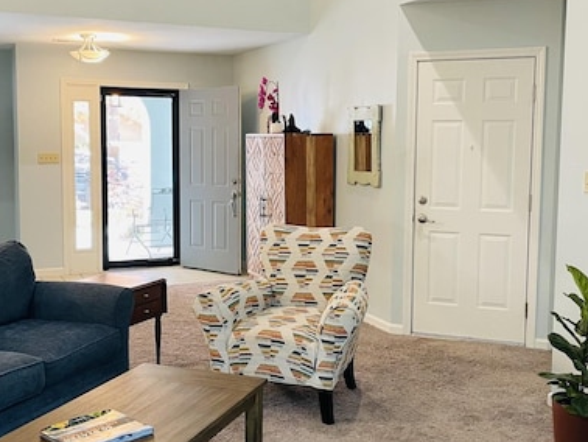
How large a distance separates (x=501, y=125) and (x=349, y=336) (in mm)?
2167

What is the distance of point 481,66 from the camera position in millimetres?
4813

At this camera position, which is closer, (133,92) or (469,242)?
(469,242)

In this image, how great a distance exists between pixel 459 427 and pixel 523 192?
1.94m

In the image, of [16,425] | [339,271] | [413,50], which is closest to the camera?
[16,425]

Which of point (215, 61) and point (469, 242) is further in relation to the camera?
point (215, 61)

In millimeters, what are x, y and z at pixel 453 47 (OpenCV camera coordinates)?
(1106, -1204, 4869)

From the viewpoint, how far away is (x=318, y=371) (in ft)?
11.1

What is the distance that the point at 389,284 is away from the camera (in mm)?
5208

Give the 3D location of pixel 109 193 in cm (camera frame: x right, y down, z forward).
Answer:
(-200, -30, 765)

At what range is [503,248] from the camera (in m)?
4.88

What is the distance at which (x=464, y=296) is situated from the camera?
502 cm

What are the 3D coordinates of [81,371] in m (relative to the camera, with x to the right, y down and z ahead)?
(-1.02, 0.72, 3.40)

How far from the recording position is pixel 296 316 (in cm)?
379

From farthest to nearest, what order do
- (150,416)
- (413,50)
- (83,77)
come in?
(83,77) > (413,50) > (150,416)

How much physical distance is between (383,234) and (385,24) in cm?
153

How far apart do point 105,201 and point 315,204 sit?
8.88 feet

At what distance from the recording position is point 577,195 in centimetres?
350

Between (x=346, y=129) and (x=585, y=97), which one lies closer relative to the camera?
(x=585, y=97)

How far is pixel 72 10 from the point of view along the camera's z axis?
17.7ft

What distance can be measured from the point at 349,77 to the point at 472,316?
2.09 metres

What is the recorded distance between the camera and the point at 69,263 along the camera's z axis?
289 inches

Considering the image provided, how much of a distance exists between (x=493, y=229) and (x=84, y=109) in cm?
444
